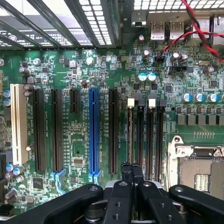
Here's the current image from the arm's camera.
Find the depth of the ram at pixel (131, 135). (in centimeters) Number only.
19.5
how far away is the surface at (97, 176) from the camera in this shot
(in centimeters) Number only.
19.0
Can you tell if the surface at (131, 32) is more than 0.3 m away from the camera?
No
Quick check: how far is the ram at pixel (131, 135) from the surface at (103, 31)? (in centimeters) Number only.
10.5
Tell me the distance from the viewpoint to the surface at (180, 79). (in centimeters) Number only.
19.0
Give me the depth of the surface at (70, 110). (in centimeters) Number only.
19.2
